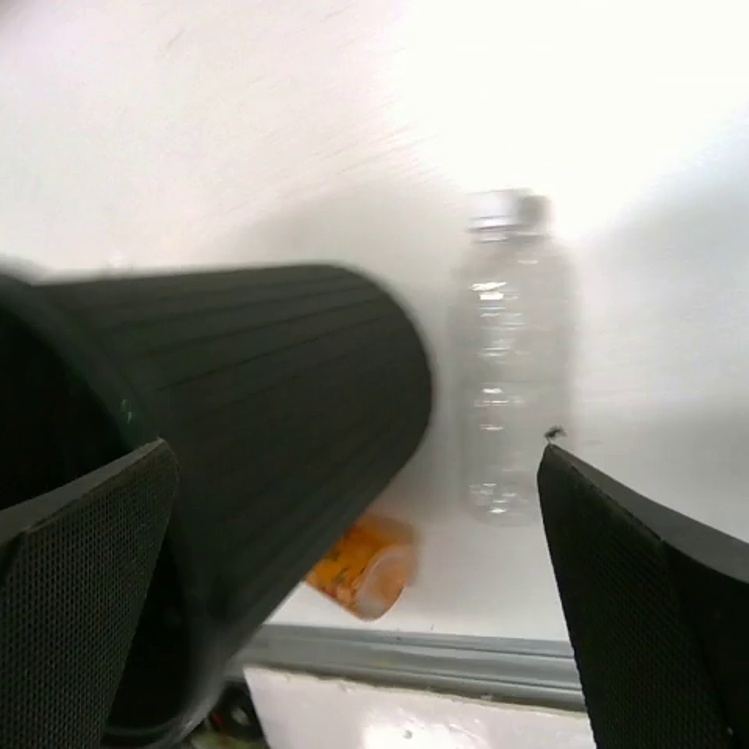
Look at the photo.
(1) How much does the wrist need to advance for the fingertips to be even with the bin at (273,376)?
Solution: 96 millimeters
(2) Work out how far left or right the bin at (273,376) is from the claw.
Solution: left: 43 millimeters
